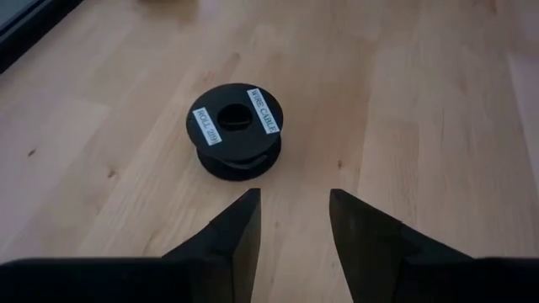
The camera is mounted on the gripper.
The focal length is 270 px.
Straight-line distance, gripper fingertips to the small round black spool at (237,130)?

9.2 centimeters

